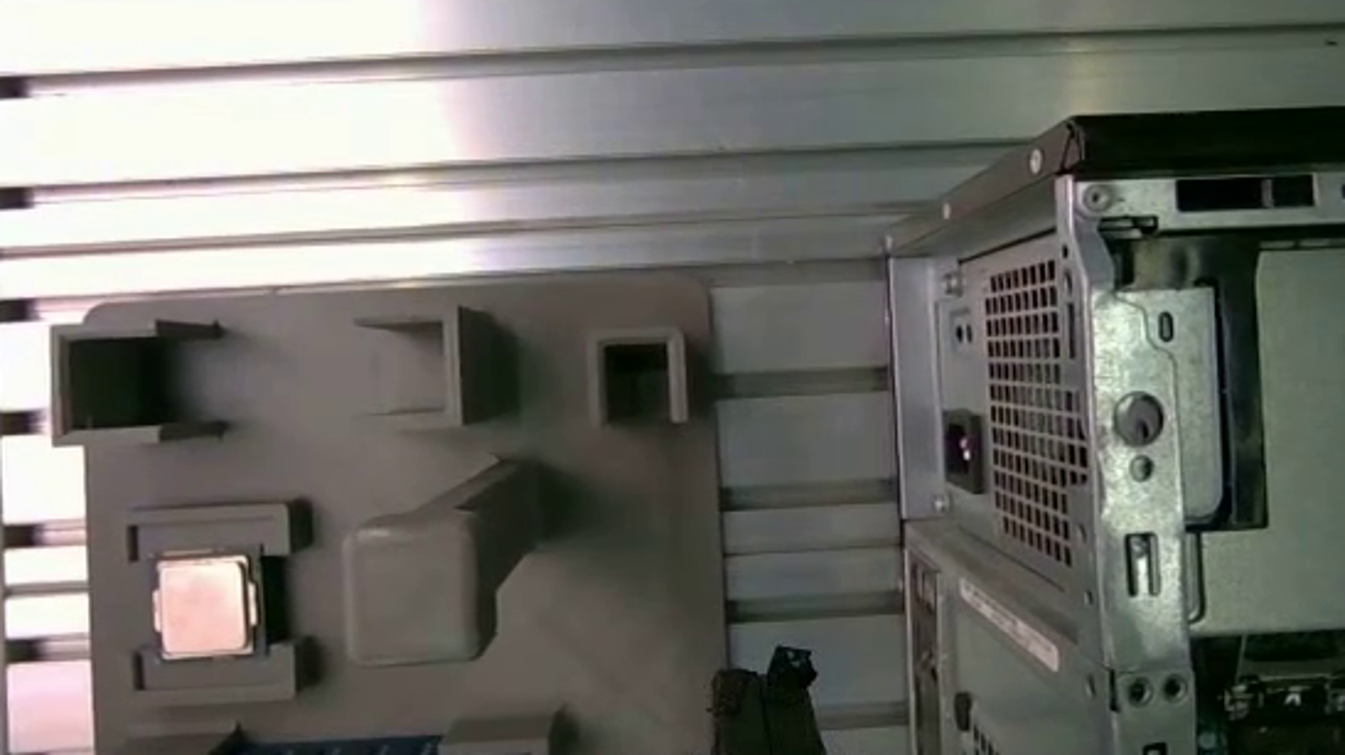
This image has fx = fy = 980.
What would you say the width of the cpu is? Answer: 3.2 cm
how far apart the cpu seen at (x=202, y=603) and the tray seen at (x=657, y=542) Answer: 15.4 cm
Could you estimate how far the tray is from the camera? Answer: 34.2 cm
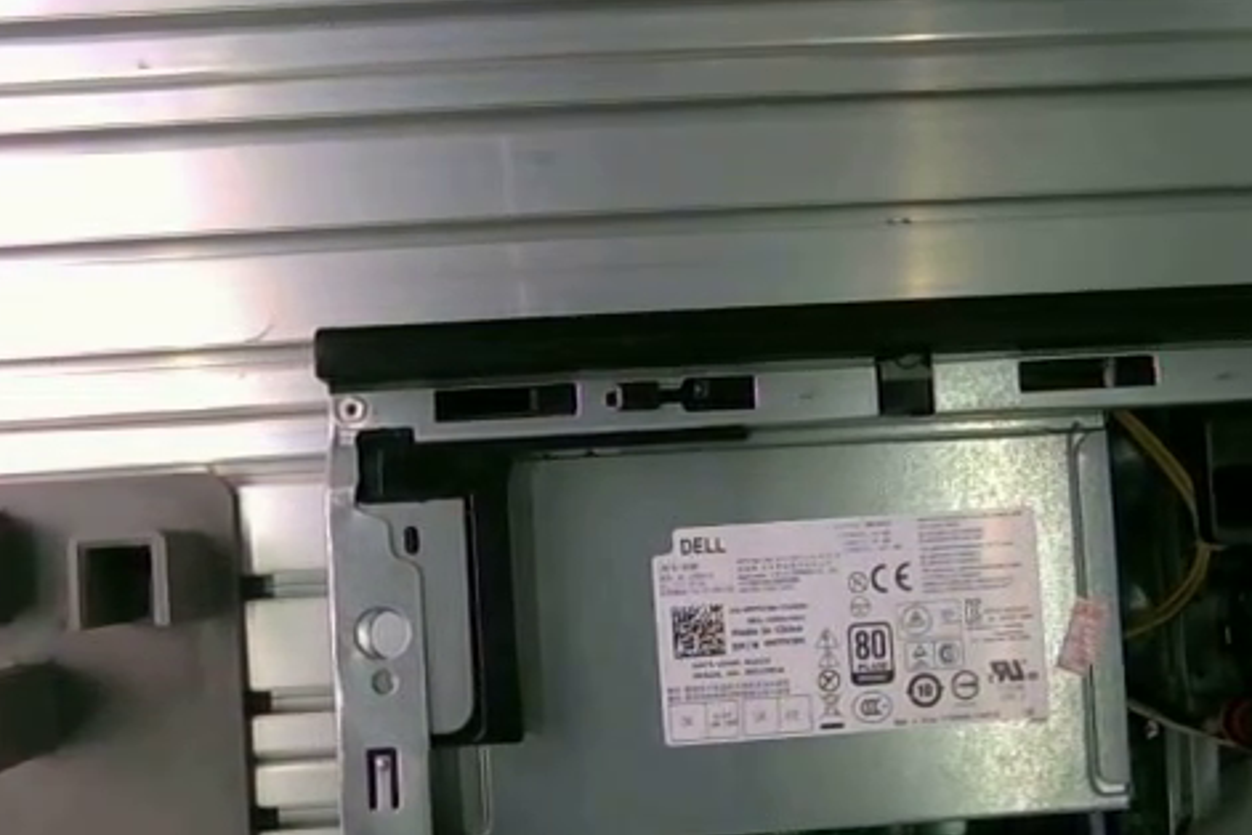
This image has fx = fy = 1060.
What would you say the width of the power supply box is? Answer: 7.8 cm
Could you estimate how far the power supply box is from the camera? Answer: 20.8 cm
